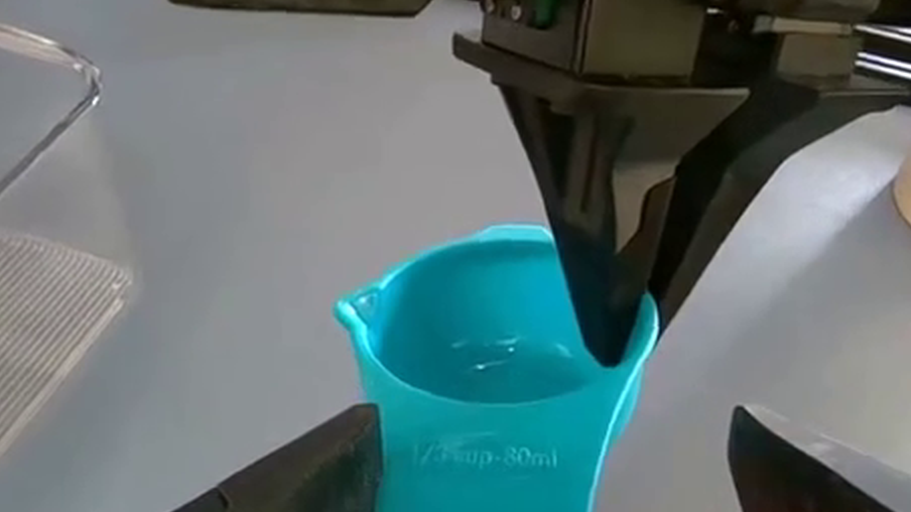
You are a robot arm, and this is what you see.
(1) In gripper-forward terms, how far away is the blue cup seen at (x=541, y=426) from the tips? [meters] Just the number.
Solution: 0.009
